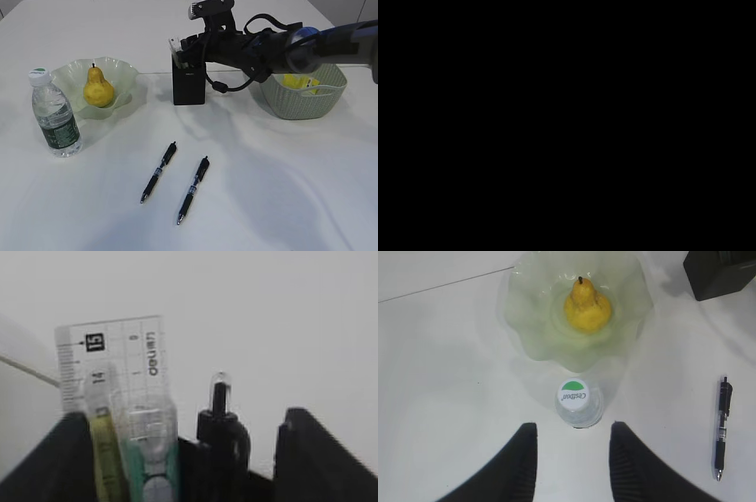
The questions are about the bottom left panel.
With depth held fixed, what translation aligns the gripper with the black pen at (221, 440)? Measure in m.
0.012 to the right, 0.031 down
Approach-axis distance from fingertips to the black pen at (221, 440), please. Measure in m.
0.035
